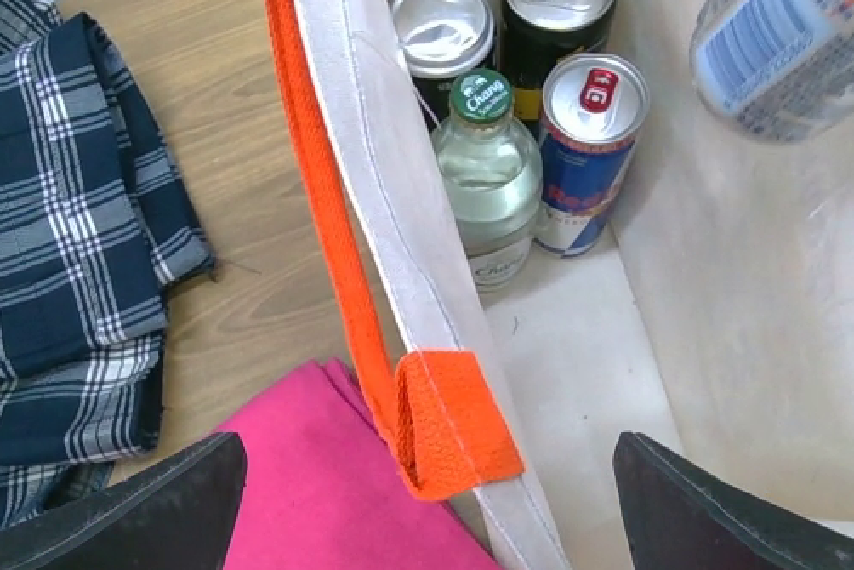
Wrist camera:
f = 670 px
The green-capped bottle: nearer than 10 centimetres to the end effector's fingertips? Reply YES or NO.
NO.
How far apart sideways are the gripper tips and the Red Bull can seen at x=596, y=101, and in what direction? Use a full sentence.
The sideways correction needed to align the end effector with the Red Bull can seen at x=596, y=101 is 7.4 centimetres to the right.
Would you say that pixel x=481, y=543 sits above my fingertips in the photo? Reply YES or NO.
NO.
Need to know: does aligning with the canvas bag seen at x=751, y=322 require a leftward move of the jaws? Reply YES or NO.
NO.
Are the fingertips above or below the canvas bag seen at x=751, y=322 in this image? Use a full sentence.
The fingertips appear below the canvas bag seen at x=751, y=322 in the image.
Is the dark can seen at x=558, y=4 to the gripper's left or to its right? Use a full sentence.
Relative to my fingers, the dark can seen at x=558, y=4 is on my right.
